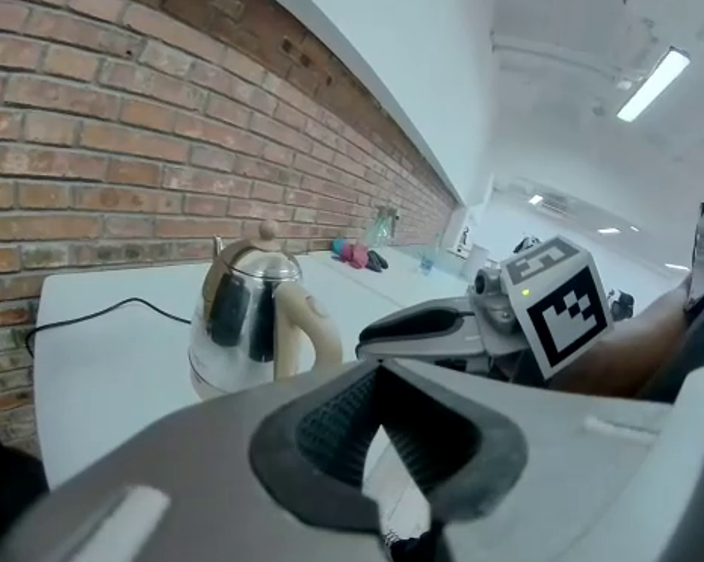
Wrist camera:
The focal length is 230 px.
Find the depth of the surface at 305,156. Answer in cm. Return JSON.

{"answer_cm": 68.5}

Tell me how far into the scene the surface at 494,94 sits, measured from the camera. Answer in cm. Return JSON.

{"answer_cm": 188.4}

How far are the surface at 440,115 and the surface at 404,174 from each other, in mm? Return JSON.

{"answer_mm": 422}

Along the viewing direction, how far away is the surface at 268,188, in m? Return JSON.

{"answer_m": 0.642}

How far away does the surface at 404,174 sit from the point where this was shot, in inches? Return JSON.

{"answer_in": 51.4}

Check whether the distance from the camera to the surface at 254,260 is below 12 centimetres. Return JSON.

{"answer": false}

